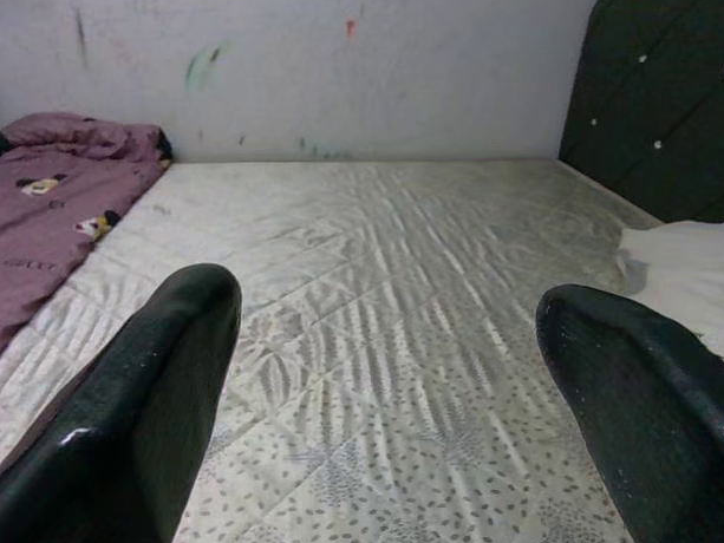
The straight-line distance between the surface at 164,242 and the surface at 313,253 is 313mm.
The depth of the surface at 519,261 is 976mm.
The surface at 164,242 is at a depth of 1005mm.
